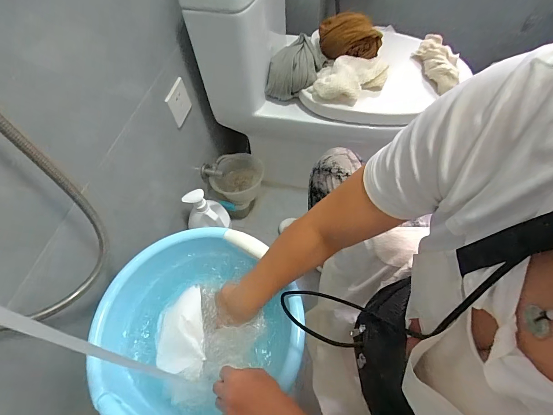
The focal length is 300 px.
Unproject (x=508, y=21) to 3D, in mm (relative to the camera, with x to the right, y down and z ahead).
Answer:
(976, -782, 1273)

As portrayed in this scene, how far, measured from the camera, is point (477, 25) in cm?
128.9

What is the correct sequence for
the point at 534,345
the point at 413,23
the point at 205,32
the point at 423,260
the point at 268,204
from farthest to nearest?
the point at 413,23 → the point at 268,204 → the point at 205,32 → the point at 423,260 → the point at 534,345

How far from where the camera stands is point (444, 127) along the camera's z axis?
0.808ft

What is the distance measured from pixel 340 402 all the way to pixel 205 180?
70.0 cm

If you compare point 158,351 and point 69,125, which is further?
point 69,125

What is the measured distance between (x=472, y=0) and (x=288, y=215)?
44.83 inches

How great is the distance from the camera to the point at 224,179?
3.289 feet

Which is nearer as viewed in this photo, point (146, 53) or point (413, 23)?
point (146, 53)

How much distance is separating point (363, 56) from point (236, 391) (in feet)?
2.53

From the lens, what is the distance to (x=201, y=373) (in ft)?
1.70

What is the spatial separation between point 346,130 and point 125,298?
65.2cm

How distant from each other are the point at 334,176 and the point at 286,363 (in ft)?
1.17

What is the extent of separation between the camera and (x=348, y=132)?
2.697 ft

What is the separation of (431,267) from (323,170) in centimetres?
35.9

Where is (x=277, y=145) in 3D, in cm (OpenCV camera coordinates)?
(0.2, -19.8, 96.9)

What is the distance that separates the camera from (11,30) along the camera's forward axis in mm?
564

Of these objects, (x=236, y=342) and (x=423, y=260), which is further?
(x=236, y=342)

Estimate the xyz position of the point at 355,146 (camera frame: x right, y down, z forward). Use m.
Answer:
(0.228, -0.177, 0.872)

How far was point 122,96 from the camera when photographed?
728 mm

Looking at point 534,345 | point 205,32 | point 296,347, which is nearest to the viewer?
point 534,345

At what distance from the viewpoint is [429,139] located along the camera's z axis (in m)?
0.26

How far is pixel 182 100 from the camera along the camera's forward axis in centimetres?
75.3
